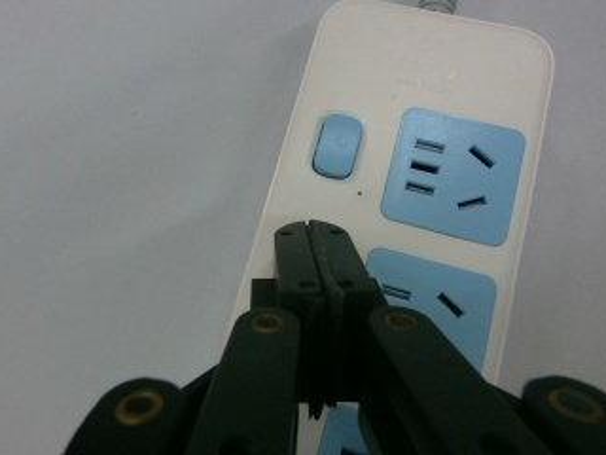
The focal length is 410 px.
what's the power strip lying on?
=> on a plain pale grey surface
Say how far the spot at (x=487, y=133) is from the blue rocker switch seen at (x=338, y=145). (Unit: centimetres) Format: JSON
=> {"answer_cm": 4.2}
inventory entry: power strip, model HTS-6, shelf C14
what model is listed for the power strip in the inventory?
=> the power strip is listed as model HTS-6.
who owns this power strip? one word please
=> unknown
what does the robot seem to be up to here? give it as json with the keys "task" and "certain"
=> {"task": "probably pressing the switch on the power strip with a closed gripper", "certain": false}
